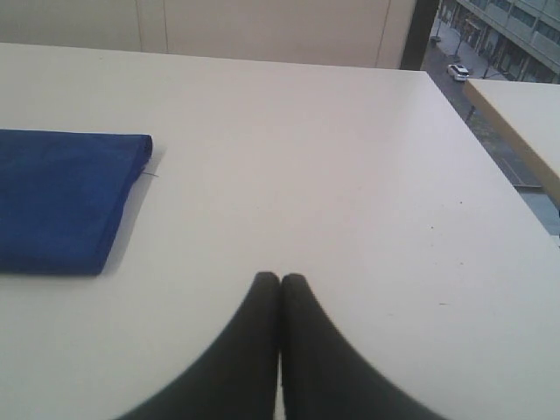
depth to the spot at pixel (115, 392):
254 mm
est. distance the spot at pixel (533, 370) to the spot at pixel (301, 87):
460 mm
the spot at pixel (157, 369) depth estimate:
267 mm
